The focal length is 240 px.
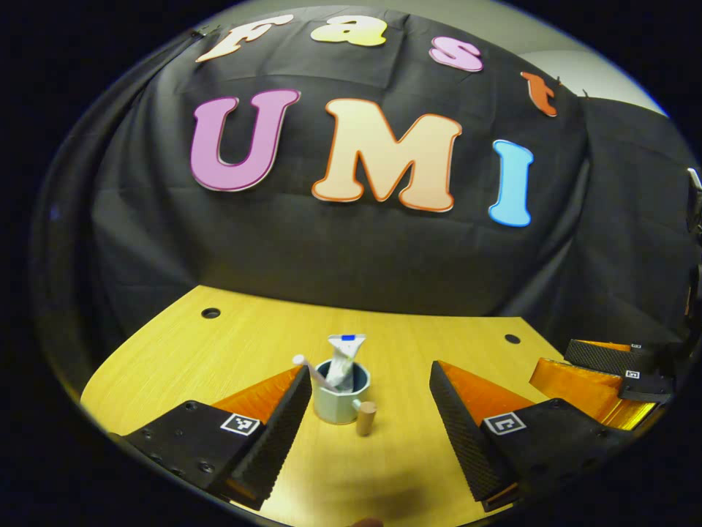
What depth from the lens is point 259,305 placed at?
594mm

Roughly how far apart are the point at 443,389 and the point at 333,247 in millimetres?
497

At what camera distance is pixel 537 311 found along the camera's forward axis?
0.640 metres

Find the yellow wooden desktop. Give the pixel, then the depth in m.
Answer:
[197,359], 0.354 m

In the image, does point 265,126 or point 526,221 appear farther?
point 526,221

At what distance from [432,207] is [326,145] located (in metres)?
0.308

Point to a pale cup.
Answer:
[338,402]

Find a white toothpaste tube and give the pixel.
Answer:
[346,359]

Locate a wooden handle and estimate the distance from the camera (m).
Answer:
[365, 419], 0.239 m

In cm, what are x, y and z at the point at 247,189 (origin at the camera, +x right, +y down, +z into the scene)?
(-25.6, -20.4, 50.7)

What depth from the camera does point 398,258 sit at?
1.935ft

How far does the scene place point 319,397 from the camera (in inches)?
10.54

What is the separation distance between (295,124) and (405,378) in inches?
26.70

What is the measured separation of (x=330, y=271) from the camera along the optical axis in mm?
607

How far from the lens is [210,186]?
49.1 centimetres

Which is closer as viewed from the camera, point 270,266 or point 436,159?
point 436,159

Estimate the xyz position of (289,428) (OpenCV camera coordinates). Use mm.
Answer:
(-34, 94, 88)

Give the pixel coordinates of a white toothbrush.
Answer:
(299,360)

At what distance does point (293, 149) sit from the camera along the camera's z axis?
0.478 metres

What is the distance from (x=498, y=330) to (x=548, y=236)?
378mm

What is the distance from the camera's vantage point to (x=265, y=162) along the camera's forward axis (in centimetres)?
47.3
